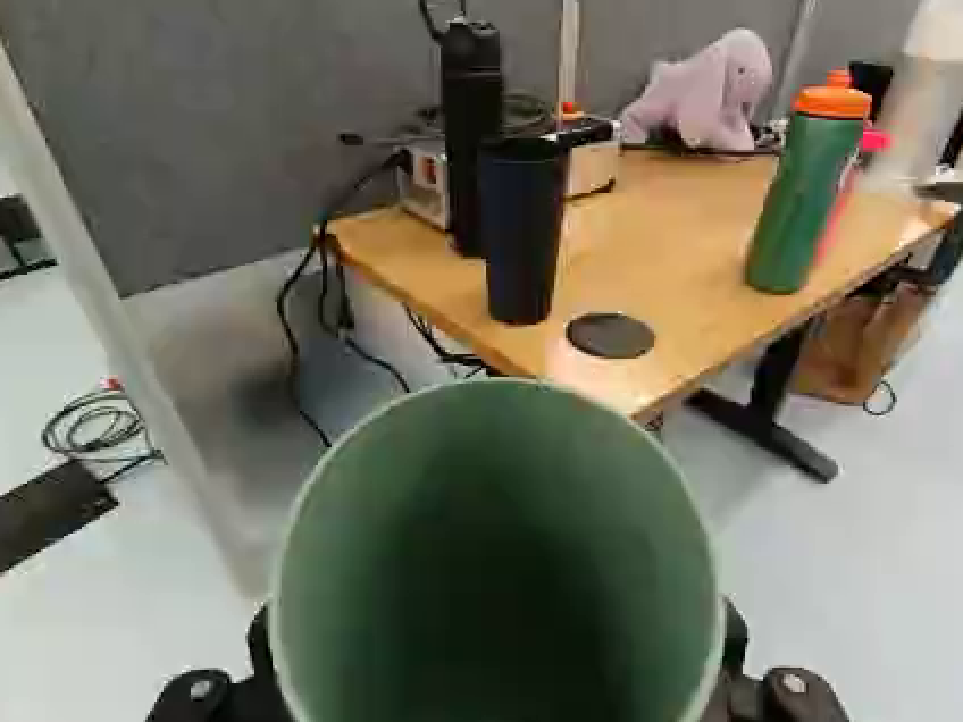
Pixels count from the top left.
Is the black disc positioned on the right or on the left of the orange-lidded green bottle, as seen in the image?
left
Is the green cup on the right-hand or left-hand side of the orange-lidded green bottle in this picture?
left
With the black tumbler as the destination, does the green cup travel closer to the camera or farther from the camera?
farther
Hey, the place where the black tumbler at pixel (523, 230) is: how would the black disc at pixel (612, 337) have to move to get there, in the camera's left/right, up/down and forward/back?
93 mm left, then 91 mm up, then 49 mm back
Based on the photo, is the orange-lidded green bottle too wide to grip with fingers that open to 100 mm?
no
With respect to the picture, does the black disc head down or up to reach the green cup?
down
